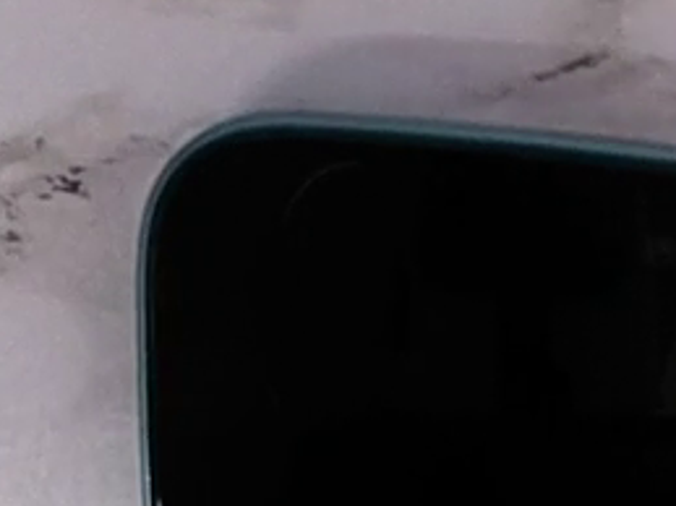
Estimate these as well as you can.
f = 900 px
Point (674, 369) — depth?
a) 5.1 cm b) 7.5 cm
b)
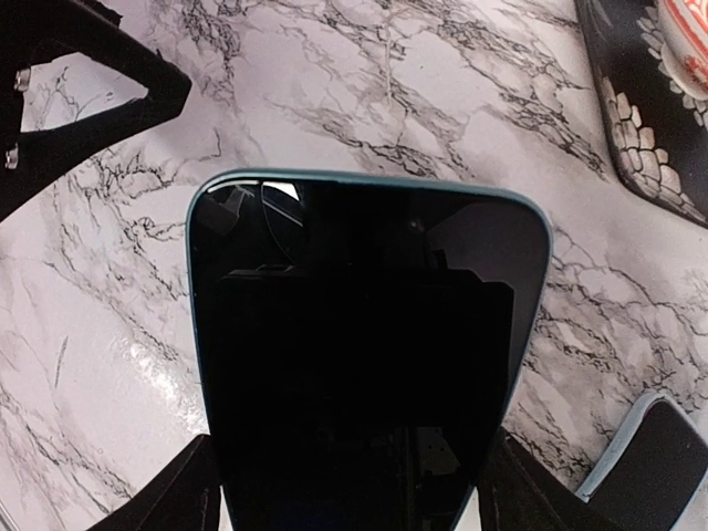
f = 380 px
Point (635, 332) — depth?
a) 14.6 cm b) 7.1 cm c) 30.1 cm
a)
